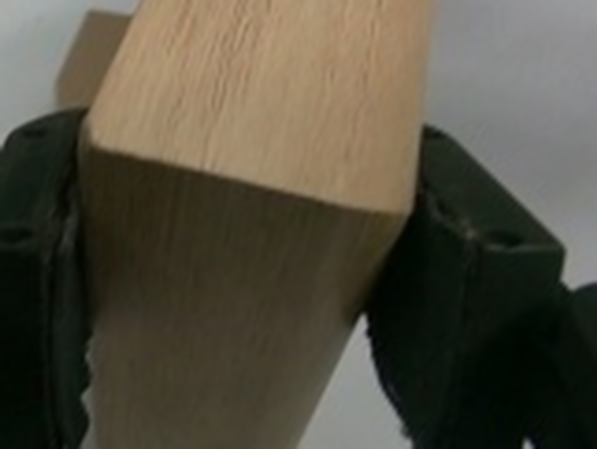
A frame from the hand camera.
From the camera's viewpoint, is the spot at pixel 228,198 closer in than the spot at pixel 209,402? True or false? true
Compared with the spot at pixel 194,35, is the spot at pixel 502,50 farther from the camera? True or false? true
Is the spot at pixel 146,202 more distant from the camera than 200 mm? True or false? false
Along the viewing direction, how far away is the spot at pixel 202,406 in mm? Close to 99 mm.
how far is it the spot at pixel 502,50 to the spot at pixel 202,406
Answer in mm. Approximately 200 mm.
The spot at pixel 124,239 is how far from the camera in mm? The spot at pixel 124,239 sits about 81 mm away.
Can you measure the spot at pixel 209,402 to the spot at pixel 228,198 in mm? It's about 34 mm.
